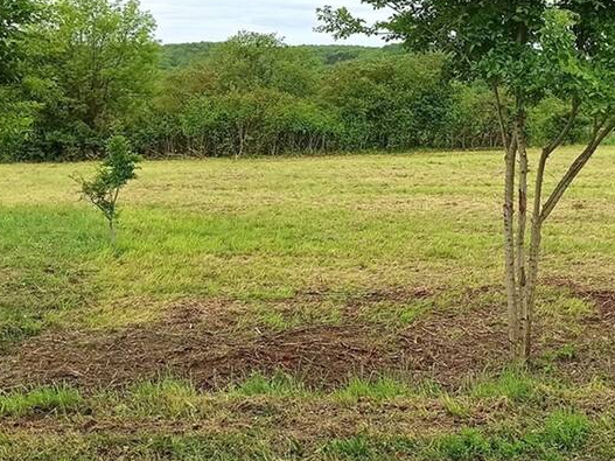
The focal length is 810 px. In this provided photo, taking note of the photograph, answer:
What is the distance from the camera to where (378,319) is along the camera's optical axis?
26.5ft

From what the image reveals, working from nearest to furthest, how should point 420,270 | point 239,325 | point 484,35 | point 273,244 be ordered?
point 484,35 → point 239,325 → point 420,270 → point 273,244

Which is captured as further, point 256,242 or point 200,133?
point 200,133

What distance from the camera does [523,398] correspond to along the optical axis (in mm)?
4790

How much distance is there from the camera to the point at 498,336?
7168 mm

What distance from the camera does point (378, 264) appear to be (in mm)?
11267

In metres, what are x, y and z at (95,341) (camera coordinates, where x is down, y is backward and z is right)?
(0.97, -7.44, -1.82)

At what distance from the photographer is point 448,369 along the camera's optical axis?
6.11 m

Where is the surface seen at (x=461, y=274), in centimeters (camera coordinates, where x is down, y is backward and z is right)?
(57, -1033, 199)

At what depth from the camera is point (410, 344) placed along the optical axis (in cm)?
693

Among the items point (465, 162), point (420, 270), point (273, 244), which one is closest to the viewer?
point (420, 270)

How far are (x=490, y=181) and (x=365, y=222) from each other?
10851mm

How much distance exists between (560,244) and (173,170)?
22.9 meters

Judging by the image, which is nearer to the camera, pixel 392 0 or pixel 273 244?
pixel 392 0

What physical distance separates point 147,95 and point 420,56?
1599 inches

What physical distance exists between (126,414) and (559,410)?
245 centimetres

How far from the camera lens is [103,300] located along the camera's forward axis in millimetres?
9456

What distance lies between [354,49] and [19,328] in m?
64.0

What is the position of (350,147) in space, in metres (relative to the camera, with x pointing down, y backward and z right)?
(-4.75, -46.64, 2.53)

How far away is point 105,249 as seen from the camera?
1265 cm

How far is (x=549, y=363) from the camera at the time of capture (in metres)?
6.19

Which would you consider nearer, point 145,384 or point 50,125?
point 145,384

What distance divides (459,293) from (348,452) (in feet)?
17.7
